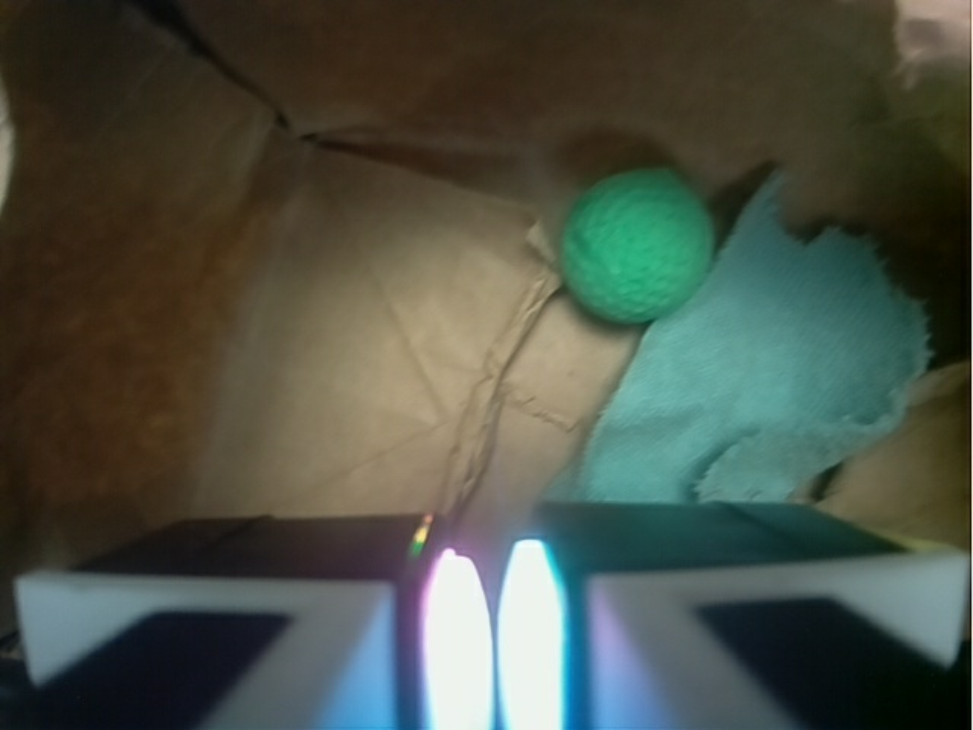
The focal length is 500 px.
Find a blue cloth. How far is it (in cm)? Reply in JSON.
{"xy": [776, 388], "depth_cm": 14.0}
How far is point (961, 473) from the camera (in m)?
0.13
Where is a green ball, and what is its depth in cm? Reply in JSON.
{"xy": [637, 245], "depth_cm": 12.0}
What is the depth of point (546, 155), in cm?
15.1
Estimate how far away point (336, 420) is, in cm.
17.2
